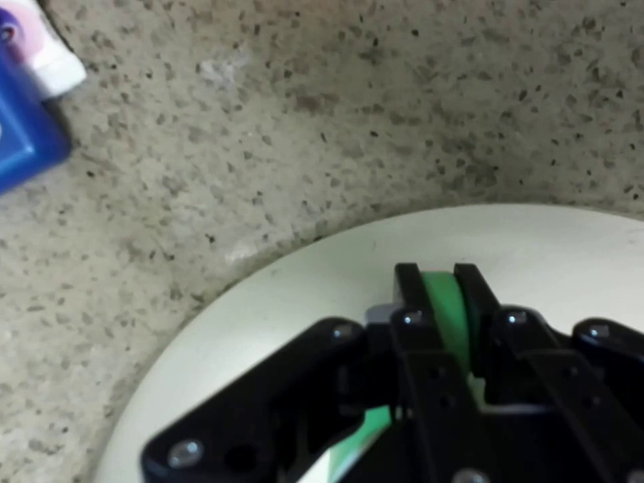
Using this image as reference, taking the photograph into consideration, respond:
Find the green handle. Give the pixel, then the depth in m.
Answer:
[447,304], 0.143 m

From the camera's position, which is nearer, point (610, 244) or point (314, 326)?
point (314, 326)

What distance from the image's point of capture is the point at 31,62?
0.507ft

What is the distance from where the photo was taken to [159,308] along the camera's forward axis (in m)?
0.163

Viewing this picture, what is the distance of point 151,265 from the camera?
6.36 inches

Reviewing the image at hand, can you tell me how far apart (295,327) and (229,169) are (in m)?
0.054

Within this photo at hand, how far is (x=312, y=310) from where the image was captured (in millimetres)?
157

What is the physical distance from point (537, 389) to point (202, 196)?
0.112m

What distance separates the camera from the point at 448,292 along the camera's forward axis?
0.479ft

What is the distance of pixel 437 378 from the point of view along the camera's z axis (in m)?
0.095

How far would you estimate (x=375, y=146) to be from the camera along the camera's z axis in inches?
6.14

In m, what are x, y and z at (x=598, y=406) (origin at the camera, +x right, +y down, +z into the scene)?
(0.049, 0.029, 0.086)

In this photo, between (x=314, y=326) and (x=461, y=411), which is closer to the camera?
(x=461, y=411)

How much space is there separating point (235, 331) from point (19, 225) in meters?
0.077

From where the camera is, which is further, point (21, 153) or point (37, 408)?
point (37, 408)

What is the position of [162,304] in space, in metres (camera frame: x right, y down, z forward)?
(-0.052, 0.021, 0.162)

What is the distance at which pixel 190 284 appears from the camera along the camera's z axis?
16.2 centimetres

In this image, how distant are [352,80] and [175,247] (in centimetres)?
7.7
